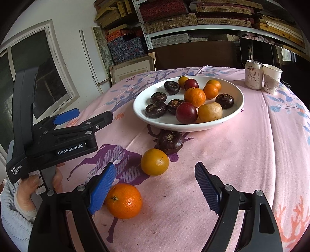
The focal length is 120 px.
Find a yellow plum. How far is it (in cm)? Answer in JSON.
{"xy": [154, 162], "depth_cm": 14.6}
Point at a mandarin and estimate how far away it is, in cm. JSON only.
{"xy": [124, 201], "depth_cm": 10.6}
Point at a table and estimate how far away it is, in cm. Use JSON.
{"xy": [252, 155], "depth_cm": 13.2}
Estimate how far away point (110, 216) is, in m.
0.121
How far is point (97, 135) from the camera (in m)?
0.278
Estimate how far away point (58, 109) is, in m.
0.955
